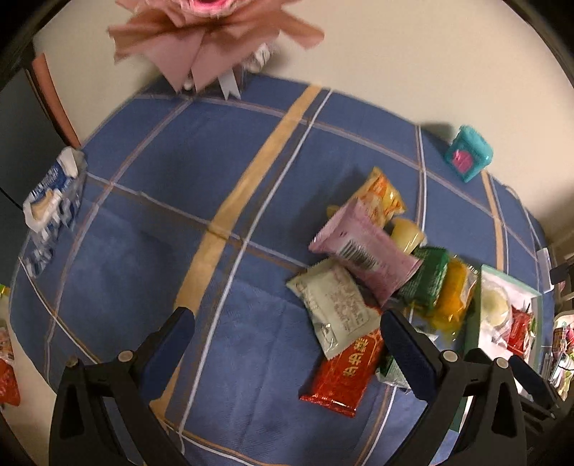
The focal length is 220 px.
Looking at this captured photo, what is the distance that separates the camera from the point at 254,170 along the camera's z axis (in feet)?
0.868

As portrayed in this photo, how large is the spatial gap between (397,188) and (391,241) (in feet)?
0.418

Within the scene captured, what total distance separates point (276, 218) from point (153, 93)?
435 mm

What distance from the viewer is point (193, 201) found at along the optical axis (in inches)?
9.45

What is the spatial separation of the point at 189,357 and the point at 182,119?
0.353 metres

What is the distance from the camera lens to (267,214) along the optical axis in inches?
9.53

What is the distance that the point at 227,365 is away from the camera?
0.179m

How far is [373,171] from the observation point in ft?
0.815

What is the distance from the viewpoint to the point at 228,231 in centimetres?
23.0

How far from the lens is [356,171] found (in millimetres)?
279

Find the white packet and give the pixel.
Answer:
(334, 305)

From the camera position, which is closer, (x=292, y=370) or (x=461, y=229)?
(x=292, y=370)

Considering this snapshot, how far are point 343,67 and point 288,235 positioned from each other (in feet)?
1.208

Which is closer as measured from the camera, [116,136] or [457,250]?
[457,250]

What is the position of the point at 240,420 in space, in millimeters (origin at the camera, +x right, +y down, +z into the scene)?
(-44, 166, 158)

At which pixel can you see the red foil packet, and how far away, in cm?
[344,373], 17.6 cm

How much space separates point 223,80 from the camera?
274 mm

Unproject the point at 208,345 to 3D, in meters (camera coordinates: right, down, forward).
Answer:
(-0.073, 0.094, 0.185)
